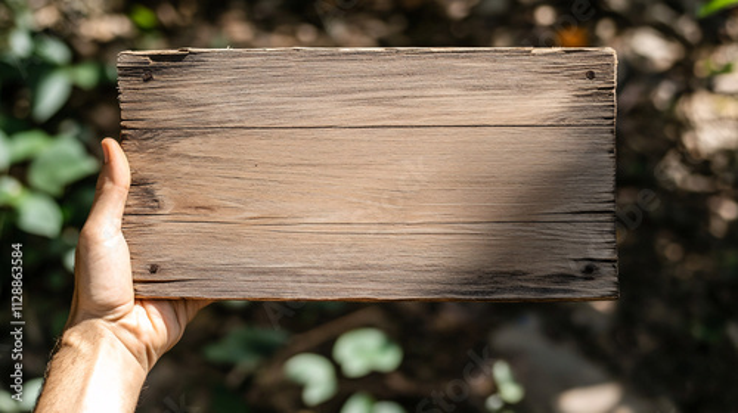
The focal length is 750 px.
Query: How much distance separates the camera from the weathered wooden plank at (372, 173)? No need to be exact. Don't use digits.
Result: fifty-eight centimetres
